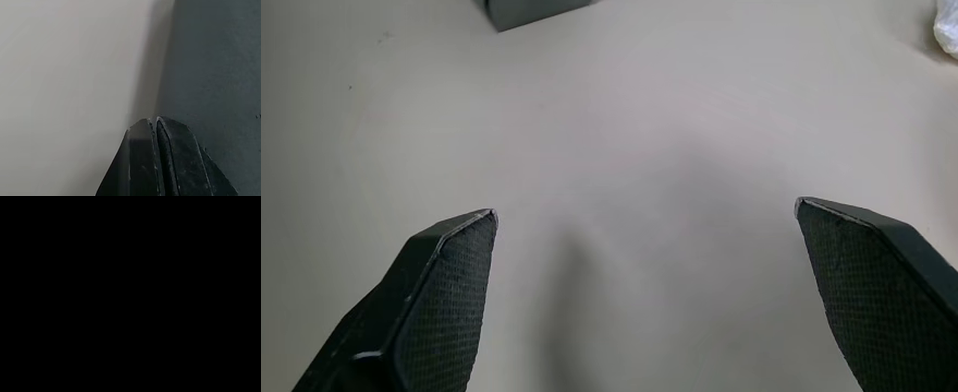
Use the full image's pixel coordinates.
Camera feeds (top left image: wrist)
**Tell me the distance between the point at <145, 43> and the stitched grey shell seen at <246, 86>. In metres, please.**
~0.058 metres.

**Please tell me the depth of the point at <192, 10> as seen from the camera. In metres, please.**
~0.112 metres.

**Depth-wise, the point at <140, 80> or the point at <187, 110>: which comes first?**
The point at <187, 110>.

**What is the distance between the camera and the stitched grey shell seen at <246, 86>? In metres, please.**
~0.094 metres.

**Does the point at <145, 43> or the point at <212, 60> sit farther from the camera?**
The point at <145, 43>.

